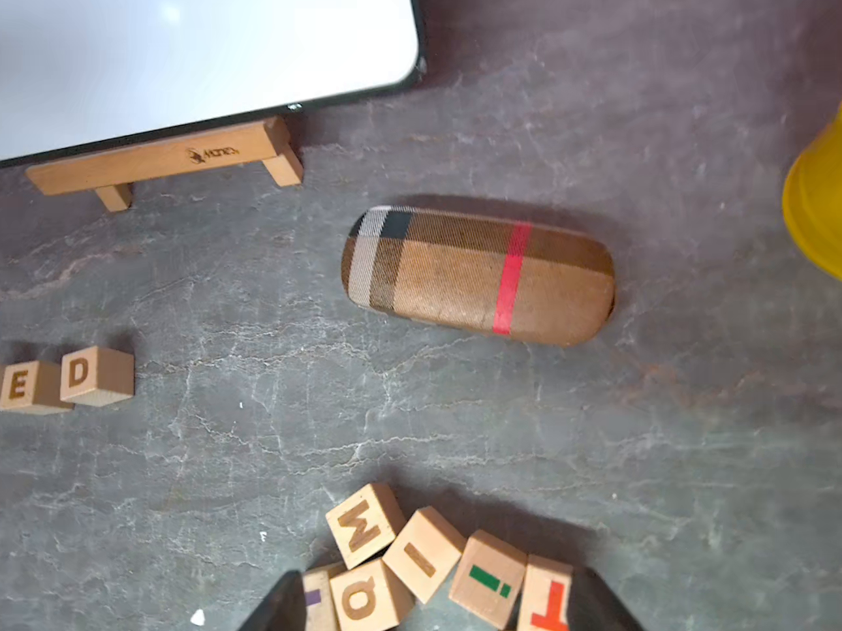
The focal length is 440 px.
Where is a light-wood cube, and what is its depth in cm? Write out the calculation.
Position in the image: (495, 563)
Edges: (458, 567), (518, 591)
Size in pixels = sqrt((518 - 458)^2 + (591 - 567)^2) = 65 px
Physical size: about 3.0 cm
Depth = focal length * physical size / size in pixels = 440 * 3.0 / 65 = 20.3 cm
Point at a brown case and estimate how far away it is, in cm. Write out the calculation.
Position in the image: (521, 280)
Edges: (344, 248), (614, 297)
Size in pixels = sqrt((614 - 344)^2 + (297 - 248)^2) = 274 px
Physical size: about 15.9 cm
Depth = focal length * physical size / size in pixels = 440 * 15.9 / 274 = 25.5 cm
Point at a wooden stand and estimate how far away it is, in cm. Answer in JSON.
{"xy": [255, 141], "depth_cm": 28.0}
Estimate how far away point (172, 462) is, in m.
0.302
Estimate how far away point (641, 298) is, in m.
0.256
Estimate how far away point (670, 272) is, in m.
0.255
